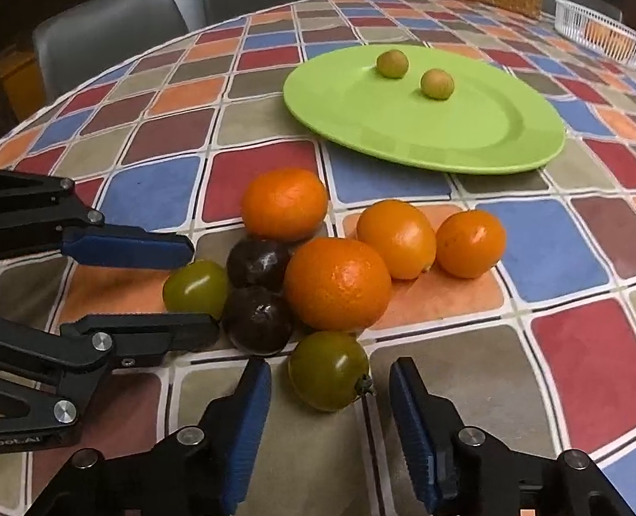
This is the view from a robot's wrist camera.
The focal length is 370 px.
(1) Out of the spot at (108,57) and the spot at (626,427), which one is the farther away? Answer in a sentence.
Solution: Comparing the spot at (108,57) with the spot at (626,427), the object at greater depth is the spot at (108,57).
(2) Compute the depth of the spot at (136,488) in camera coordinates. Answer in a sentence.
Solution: Relative to the camera, the spot at (136,488) sits at a depth of 6.3 cm.
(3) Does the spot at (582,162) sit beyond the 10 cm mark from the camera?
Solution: Yes
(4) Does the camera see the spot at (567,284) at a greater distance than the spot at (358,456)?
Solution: Yes
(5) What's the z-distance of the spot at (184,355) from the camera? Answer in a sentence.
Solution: The depth of the spot at (184,355) is 14.3 cm.
